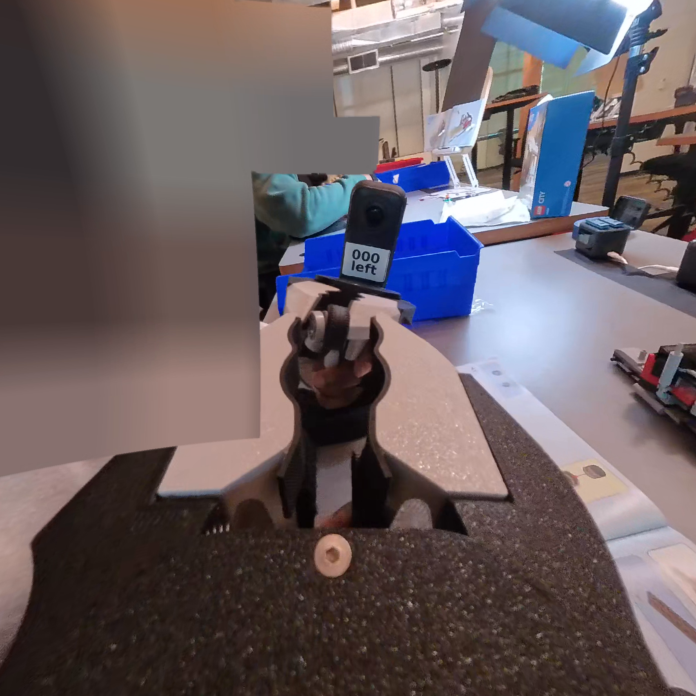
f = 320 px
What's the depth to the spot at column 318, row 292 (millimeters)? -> around 179 millimetres
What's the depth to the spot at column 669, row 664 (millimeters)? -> around 158 millimetres
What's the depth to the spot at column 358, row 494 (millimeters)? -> around 254 millimetres
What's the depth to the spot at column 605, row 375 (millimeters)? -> around 324 millimetres
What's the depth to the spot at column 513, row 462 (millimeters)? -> around 72 millimetres
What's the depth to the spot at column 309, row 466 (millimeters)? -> around 284 millimetres
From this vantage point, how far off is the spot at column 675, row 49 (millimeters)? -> around 3914 millimetres
